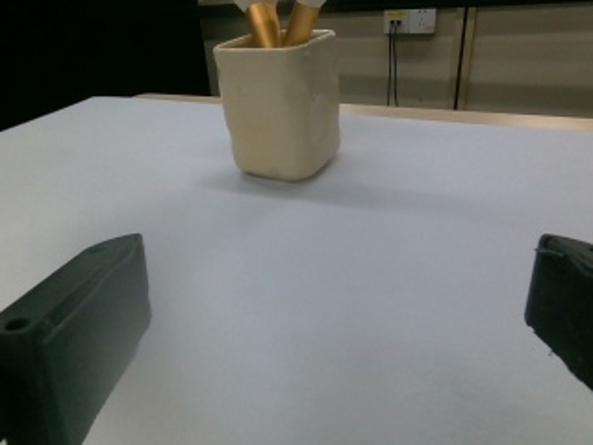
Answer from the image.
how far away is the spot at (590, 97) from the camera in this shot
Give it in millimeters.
Close to 1242mm.
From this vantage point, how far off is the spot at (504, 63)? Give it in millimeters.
Estimated at 1316mm.
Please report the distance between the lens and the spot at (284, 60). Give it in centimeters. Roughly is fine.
28cm from the camera.
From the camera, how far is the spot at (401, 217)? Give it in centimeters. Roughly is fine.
Roughly 28cm.
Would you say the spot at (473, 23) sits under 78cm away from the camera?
No
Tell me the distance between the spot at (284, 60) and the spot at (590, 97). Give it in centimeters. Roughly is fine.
Roughly 136cm in a straight line.
